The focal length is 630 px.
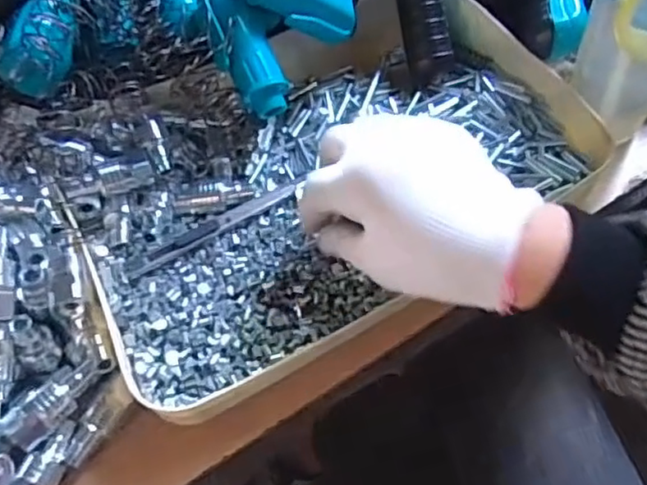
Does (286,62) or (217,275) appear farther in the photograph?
(286,62)

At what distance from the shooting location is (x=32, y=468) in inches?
13.40

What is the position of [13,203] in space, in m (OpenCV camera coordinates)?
(-0.174, -0.022, 0.367)

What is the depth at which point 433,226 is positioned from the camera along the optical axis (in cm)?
28.2

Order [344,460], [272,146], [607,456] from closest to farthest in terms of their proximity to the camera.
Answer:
[272,146], [607,456], [344,460]

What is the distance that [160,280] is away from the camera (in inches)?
14.81

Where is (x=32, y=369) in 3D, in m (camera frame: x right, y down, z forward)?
(-0.163, 0.071, 0.369)

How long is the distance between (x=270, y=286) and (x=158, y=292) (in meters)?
0.064

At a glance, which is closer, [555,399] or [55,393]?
[55,393]

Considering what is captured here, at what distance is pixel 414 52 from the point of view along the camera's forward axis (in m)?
0.463

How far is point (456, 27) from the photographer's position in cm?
48.4

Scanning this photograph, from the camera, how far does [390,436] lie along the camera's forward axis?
79.9 cm

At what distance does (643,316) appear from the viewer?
25.8 cm

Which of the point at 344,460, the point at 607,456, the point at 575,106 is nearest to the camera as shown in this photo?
the point at 575,106

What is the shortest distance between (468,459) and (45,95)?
16.62 inches

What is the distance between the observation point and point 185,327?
1.166 feet

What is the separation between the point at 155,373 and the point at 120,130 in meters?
0.173

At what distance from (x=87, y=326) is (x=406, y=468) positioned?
536 millimetres

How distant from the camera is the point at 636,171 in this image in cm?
43.6

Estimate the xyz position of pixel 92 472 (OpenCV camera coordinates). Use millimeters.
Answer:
(-124, 123, 355)

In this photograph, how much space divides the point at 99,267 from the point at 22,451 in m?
0.106

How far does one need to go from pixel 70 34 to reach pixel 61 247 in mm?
131

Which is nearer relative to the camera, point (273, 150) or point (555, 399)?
point (273, 150)
